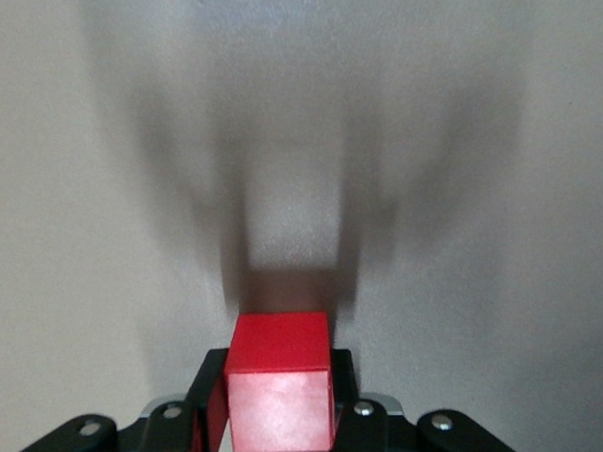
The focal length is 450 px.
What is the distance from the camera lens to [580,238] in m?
0.16

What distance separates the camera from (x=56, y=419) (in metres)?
0.20

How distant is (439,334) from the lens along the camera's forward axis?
178 mm

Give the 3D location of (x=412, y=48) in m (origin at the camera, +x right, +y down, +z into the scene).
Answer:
(0.035, -0.057, 0.139)

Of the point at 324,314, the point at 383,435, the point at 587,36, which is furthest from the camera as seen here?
the point at 324,314

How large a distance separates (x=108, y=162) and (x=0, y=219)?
5.0 centimetres

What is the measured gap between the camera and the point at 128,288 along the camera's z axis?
17.5 cm

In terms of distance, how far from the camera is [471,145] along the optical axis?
0.15m

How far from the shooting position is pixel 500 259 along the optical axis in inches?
6.50

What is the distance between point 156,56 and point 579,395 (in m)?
0.21

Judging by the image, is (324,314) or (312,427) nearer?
(312,427)

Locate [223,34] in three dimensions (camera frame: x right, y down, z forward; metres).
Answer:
(-0.025, -0.061, 0.140)

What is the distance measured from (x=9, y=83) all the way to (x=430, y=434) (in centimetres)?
16.6

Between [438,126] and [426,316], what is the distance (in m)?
0.07

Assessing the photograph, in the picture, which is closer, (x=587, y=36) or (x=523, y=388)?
(x=587, y=36)

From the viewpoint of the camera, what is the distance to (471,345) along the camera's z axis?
18.0 centimetres

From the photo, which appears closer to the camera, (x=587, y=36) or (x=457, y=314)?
(x=587, y=36)

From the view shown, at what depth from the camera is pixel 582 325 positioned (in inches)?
6.86

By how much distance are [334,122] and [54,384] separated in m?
0.16

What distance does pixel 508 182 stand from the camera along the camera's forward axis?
0.505ft

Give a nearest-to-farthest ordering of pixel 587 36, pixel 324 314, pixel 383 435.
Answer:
pixel 383 435 < pixel 587 36 < pixel 324 314

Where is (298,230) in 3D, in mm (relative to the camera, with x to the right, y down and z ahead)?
(-1, 1, 164)

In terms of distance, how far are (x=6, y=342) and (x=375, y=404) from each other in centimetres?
15.8
